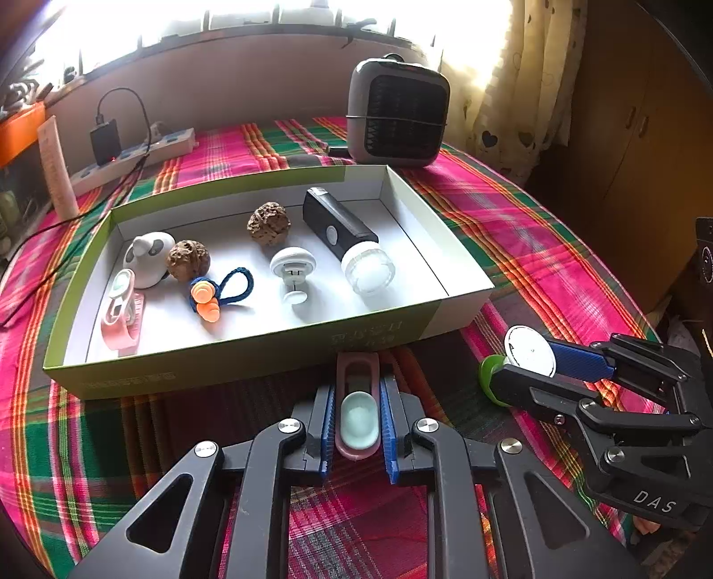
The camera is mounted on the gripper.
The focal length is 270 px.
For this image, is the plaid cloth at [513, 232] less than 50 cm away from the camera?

yes

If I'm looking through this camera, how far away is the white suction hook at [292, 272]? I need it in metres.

about 0.146 m

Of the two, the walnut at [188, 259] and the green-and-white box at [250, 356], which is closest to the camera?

the green-and-white box

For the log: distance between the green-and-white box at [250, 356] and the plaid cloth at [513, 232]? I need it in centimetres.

about 26.7 cm

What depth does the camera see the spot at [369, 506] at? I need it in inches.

about 3.6 in

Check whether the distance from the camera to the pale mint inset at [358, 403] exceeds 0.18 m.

no

